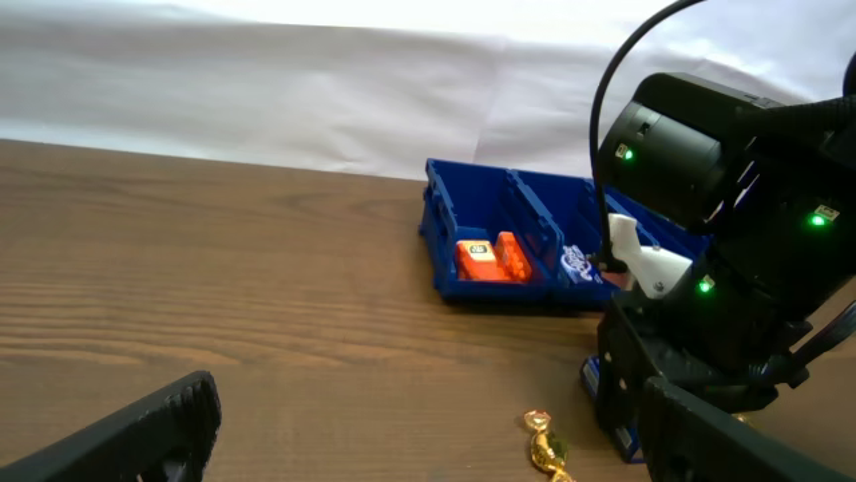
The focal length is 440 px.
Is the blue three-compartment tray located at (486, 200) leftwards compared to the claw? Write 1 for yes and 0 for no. 0
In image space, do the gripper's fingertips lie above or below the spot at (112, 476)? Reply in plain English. The gripper's fingertips appear above the spot at (112, 476) in the image.
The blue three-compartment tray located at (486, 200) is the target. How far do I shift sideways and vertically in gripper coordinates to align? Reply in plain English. Go 5.2 cm to the right and 11.2 cm down.
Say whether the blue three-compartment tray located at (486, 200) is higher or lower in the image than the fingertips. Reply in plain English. The blue three-compartment tray located at (486, 200) is higher in the image.
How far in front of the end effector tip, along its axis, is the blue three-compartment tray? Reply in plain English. About 41.5 cm along the axis.
